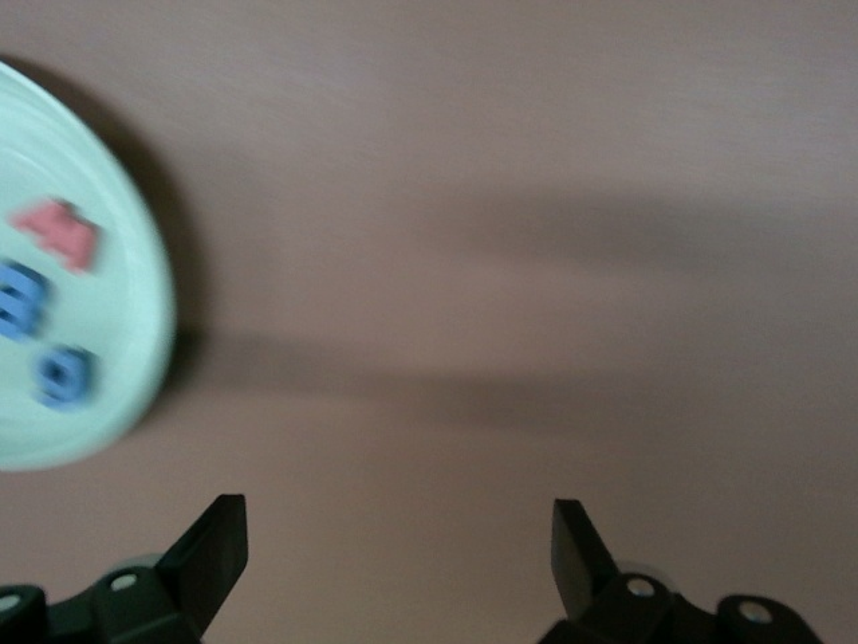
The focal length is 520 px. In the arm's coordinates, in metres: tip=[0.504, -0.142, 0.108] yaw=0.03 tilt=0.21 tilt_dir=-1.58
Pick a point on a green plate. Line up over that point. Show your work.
Green plate: at (109, 311)
Where the gripper would land: (414, 383)
Offset right in the picture ≈ -0.148 m
Offset up in the picture ≈ 0.044 m
Picture right, in the arm's axes = (cos(yaw), sin(yaw)) = (cos(0.03), sin(0.03)) = (1.000, 0.030)
Picture up, in the arm's axes = (-sin(yaw), cos(yaw)) = (-0.030, 1.000)
Move = offset right × picture right + offset up × picture up = -0.148 × (1.000, 0.030) + 0.044 × (-0.030, 1.000) = (-0.149, 0.040) m
Goal = tip + move = (0.504, -0.142) + (-0.149, 0.040) = (0.355, -0.102) m
Distance to move = √((-0.149)² + 0.040²) = 0.154 m
Already lined up (within 0.02 m)? 0.154 ≥ 0.02, so no
